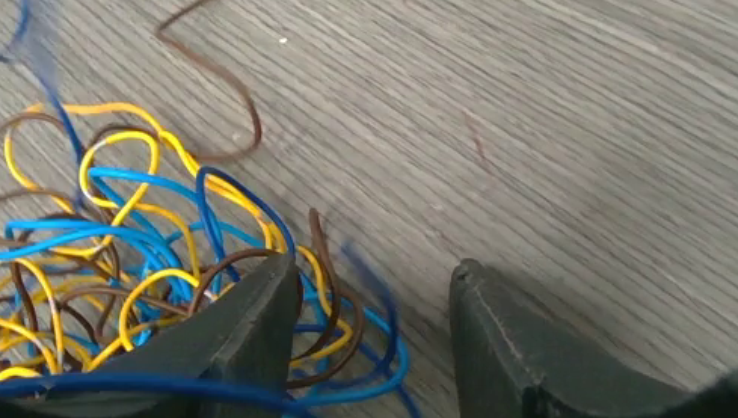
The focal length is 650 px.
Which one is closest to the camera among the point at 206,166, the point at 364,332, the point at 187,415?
the point at 187,415

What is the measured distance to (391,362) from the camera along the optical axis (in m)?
0.157

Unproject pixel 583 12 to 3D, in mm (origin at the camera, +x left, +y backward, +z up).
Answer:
(-50, -151, 46)

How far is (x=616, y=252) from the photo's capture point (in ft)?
0.461

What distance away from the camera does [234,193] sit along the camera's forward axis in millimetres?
180

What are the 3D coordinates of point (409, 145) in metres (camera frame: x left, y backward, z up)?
(-0.010, -0.164, 0.016)

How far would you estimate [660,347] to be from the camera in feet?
0.440

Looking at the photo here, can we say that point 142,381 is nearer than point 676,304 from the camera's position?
Yes

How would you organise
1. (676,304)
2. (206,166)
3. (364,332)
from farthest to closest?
(206,166) > (364,332) > (676,304)

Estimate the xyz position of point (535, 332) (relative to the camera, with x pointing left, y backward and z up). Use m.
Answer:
(-0.025, -0.097, -0.018)

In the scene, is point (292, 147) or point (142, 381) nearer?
point (142, 381)

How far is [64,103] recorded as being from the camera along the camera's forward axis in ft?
0.714

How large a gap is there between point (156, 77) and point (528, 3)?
0.115m

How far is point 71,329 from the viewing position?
7.81 inches

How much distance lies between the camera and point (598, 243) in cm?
14.2

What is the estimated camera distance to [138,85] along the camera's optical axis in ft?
0.673

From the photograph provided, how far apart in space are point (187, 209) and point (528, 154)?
9.7 centimetres

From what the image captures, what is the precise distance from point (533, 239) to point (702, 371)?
4.3 cm

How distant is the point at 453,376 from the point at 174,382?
3.41 inches

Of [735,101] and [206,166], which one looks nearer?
[735,101]

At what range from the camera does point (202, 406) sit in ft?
0.242

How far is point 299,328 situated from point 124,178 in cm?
7.6

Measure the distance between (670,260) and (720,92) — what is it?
1.47 inches
